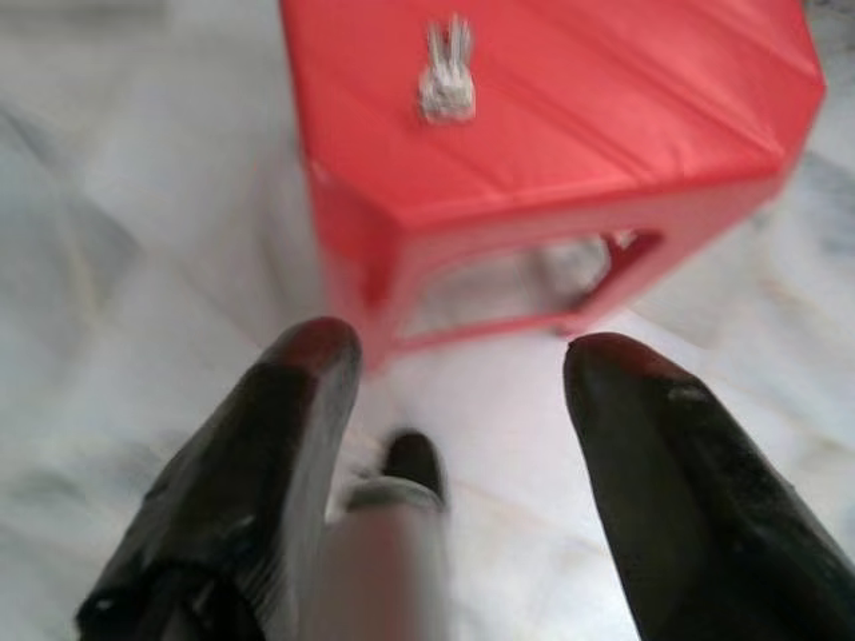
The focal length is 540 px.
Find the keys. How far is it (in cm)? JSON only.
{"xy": [448, 70], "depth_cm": 24.5}
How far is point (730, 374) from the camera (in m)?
0.683
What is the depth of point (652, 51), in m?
0.259
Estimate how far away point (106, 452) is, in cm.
62.2
